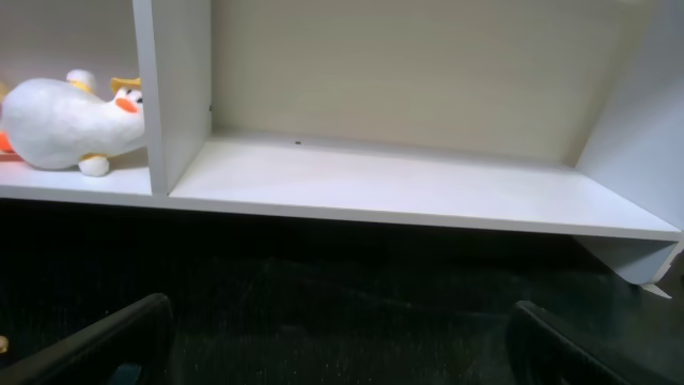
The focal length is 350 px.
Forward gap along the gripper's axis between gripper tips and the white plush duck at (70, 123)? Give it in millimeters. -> approximately 207 millimeters
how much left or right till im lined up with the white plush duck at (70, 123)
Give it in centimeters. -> left by 23.0 centimeters
